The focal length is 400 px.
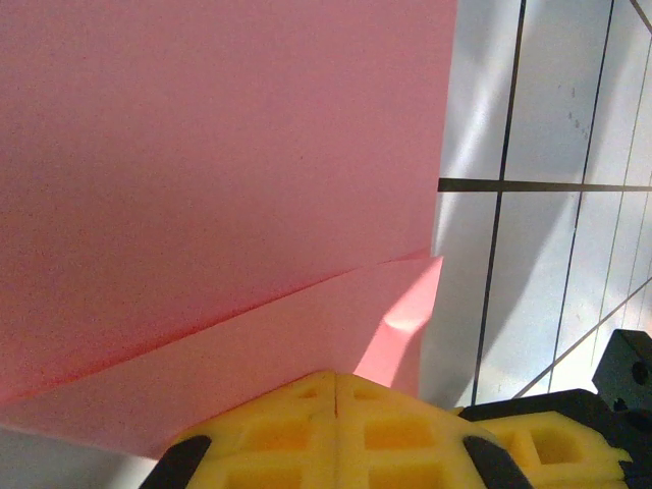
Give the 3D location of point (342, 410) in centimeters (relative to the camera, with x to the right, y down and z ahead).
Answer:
(0.3, 2.9, 7.3)

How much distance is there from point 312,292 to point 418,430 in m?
0.03

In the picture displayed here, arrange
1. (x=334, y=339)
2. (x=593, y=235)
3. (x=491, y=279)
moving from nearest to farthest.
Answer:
(x=334, y=339) < (x=491, y=279) < (x=593, y=235)

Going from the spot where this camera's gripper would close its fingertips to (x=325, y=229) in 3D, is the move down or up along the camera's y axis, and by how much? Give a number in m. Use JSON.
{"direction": "up", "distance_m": 0.038}

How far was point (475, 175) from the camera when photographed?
12.7 cm

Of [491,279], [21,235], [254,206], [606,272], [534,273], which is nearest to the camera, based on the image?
[21,235]

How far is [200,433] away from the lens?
0.215 feet

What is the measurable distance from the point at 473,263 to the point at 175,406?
10.4 cm

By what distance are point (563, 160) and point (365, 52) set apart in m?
0.14

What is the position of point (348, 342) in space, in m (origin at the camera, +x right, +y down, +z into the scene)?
(0.006, 0.023, 0.096)

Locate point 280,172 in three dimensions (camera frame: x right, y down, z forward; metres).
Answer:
(-0.008, -0.014, 0.075)

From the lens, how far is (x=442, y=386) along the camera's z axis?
0.447ft

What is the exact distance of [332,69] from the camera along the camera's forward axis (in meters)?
0.08

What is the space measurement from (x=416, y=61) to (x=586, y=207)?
0.17m

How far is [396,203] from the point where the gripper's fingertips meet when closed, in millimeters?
49

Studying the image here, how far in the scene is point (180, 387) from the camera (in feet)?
0.22

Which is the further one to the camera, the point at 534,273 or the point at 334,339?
the point at 534,273

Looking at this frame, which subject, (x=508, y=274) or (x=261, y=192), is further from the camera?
(x=508, y=274)

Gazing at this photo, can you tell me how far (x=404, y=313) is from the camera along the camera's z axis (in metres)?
0.11

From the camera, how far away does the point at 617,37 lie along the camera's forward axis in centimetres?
20.6

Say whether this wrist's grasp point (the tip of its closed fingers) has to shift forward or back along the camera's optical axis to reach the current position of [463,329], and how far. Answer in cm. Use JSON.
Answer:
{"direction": "forward", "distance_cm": 4.6}

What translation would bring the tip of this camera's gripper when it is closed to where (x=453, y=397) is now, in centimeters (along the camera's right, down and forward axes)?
(4.5, 2.0, 5.1)

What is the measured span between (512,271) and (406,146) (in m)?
0.09

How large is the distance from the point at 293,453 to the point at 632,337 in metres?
0.12

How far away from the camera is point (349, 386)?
0.270 ft

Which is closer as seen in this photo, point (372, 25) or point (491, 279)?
point (372, 25)

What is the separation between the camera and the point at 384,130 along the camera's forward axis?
0.09 meters
